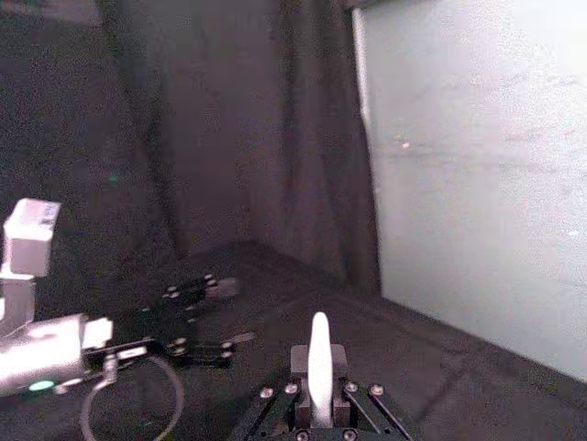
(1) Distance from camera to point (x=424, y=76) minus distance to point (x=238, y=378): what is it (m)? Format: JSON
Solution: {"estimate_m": 0.278}
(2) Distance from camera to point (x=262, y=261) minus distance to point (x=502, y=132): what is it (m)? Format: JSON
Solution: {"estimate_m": 0.127}
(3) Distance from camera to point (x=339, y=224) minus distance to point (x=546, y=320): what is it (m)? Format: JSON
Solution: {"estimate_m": 0.250}
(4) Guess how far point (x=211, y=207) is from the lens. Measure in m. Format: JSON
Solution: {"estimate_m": 0.836}
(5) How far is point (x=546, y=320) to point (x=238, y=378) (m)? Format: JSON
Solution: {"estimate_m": 0.583}
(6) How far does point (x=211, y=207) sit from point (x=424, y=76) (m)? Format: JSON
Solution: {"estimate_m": 0.531}
